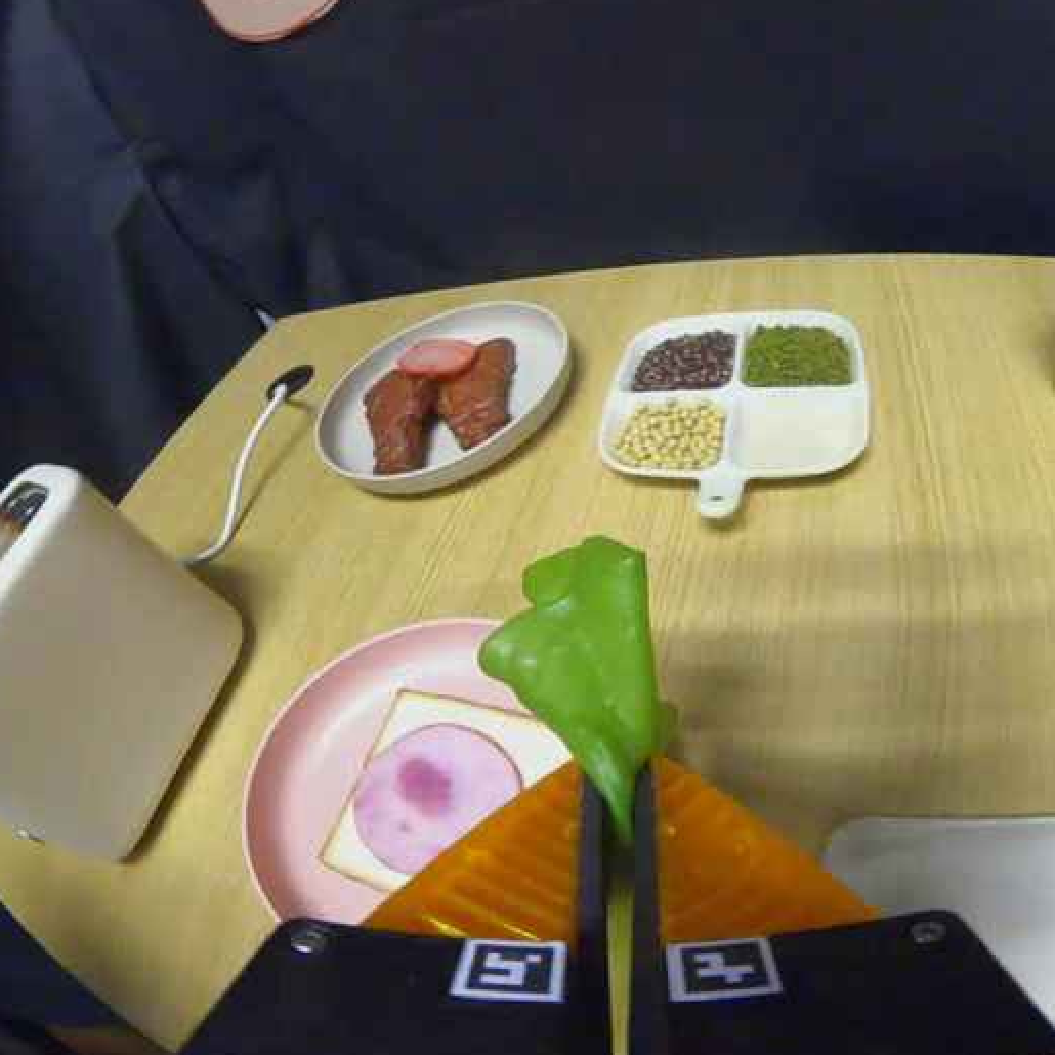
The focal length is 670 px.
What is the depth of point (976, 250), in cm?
53.6
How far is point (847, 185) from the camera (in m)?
0.535
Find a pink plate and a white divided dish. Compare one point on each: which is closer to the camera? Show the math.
Pink plate: pixel (316, 746), depth ≈ 28.5 cm
White divided dish: pixel (789, 425), depth ≈ 37.0 cm
Depths: 28.5 < 37.0
Closer to the camera: pink plate
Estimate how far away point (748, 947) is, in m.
0.064
